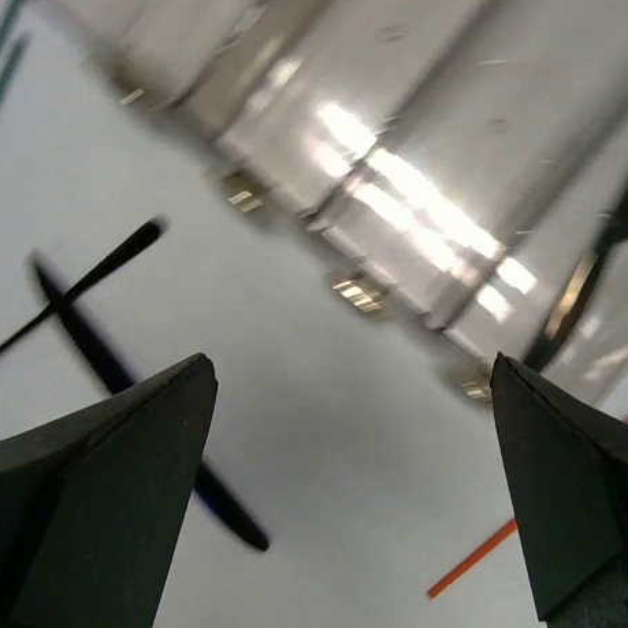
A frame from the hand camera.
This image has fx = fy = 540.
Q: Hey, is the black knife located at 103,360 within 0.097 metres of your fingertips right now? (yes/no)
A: no
